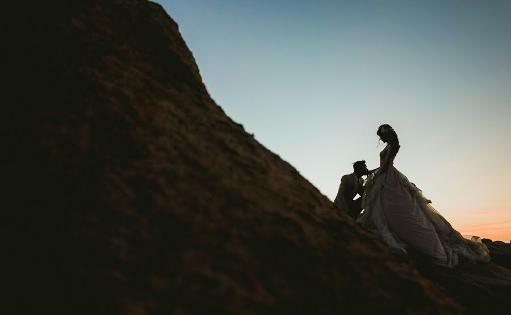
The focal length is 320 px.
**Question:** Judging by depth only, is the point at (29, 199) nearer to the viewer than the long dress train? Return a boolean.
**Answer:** True

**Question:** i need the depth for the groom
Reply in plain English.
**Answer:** The groom appears at a camera distance of 435cm.

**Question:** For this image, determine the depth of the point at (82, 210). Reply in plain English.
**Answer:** The distance from the camera to the point at (82, 210) comes out to 106cm.

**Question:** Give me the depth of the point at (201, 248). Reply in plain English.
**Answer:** The depth of the point at (201, 248) is 105cm.

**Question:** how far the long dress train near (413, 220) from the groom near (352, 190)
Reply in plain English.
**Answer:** The long dress train near (413, 220) and the groom near (352, 190) sit about 108cm from each other.

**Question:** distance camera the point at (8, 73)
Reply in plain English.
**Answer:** The distance between the lens and the point at (8, 73) is 117cm.

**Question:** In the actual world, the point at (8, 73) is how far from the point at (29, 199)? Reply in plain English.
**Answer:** As the crow flies, the point at (8, 73) to the point at (29, 199) is 48cm.

